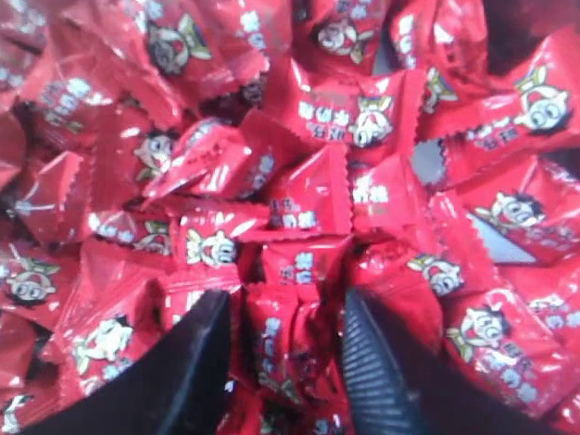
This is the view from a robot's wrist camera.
### What's the distance from my viewpoint to the red candies near (283, 338)? In centimeters, please. Just the number.
11.3

### I want to know how far the spot at (165, 409) is from the camera. In centimeters, please. Just the number.
6.6

### In three-dimensional space, how far apart are the red candies near (283, 338) and the spot at (104, 286)? In centimeters, please. Just the number.
5.5

### Estimate how far from the lens the spot at (97, 217) is. In centimeters, please. Just the number.
12.4

